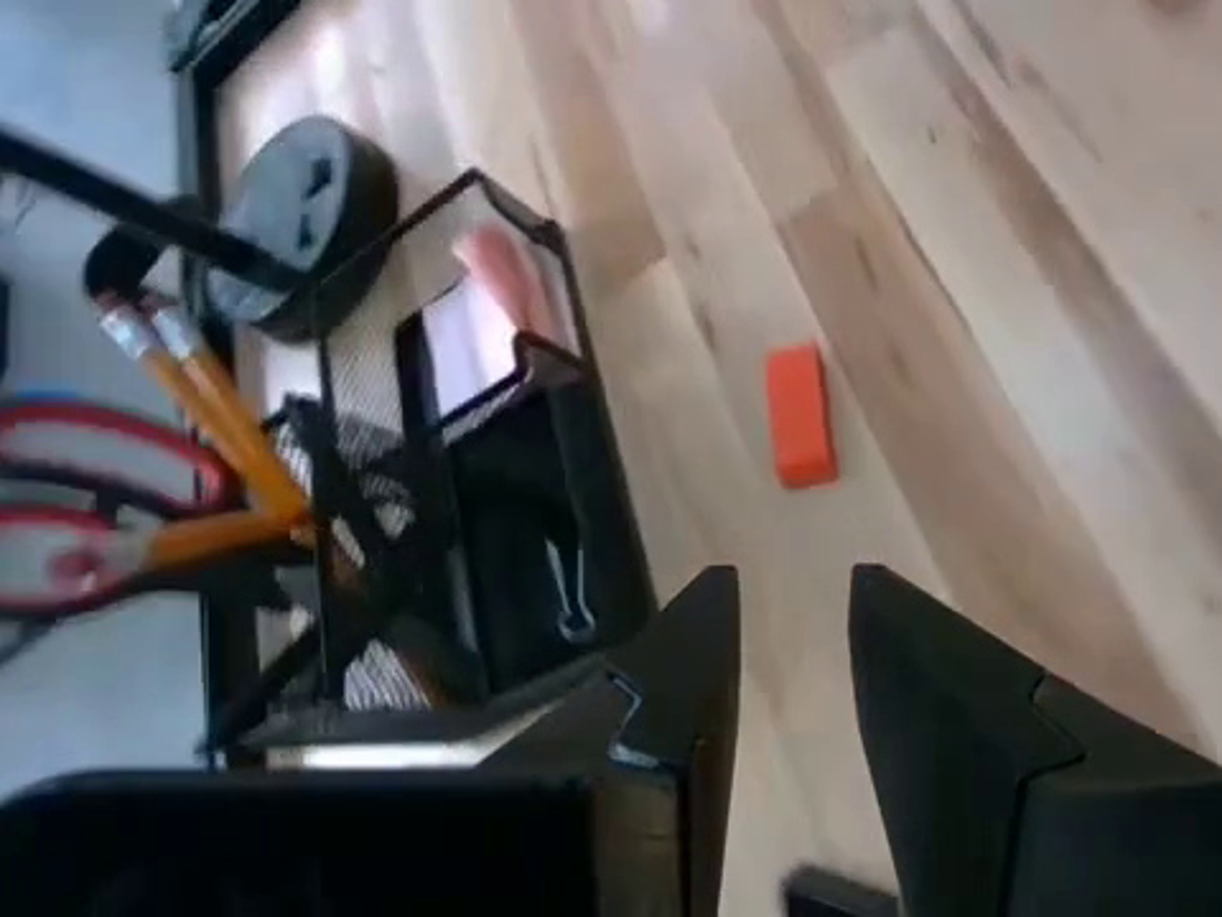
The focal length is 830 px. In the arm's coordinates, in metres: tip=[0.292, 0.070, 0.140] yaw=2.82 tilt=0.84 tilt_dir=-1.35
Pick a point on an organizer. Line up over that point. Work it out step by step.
Organizer: pixel (464, 510)
Going straight down, the gripper lands at: (1024, 682)
Gap right in the picture ≈ -0.195 m
Gap up in the picture ≈ 0.071 m
Picture right, in the arm's axes = (cos(yaw), sin(yaw)) = (cos(2.82), sin(2.82)) = (-0.949, 0.316)
Picture up, in the arm's axes = (-sin(yaw), cos(yaw)) = (-0.316, -0.949)
Move = gap right · picture right + gap up · picture up = -0.195 · (-0.949, 0.316) + 0.071 · (-0.316, -0.949) = (0.163, -0.129) m
Goal = tip + move = (0.292, 0.070) + (0.163, -0.129) = (0.455, -0.059) m
Distance to move = √(0.163² + (-0.129)²) = 0.208 m
Lined up before the move (within 0.02 m)? 0.208 ≥ 0.02, so no
